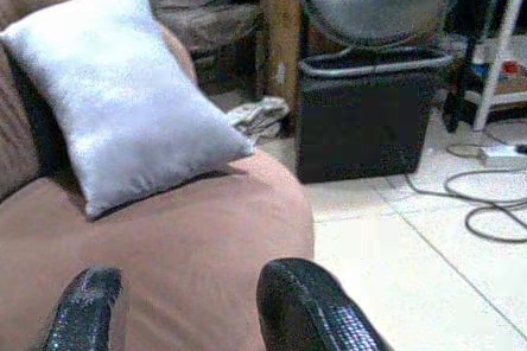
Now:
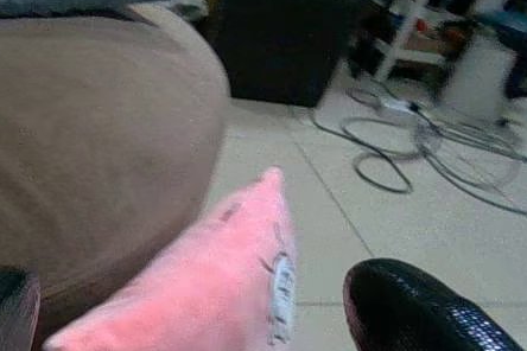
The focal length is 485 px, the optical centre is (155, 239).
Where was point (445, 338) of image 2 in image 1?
on the gripper
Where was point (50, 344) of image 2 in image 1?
out of view
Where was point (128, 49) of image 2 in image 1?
[228, 201]
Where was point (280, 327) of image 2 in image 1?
out of view
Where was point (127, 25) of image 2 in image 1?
[223, 180]
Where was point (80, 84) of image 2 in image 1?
[200, 242]
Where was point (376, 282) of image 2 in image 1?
on the gripper
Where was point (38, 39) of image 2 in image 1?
[166, 212]
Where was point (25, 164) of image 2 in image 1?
[176, 308]
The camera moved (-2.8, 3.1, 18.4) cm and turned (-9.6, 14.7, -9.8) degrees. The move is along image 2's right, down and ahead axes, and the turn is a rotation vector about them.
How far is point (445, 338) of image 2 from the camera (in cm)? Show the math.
In image 1: it moves with the camera, so can't triangulate
Depth: about 7.2 cm
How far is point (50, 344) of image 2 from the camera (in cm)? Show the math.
In image 1: out of view, so can't triangulate
Depth: about 27.9 cm
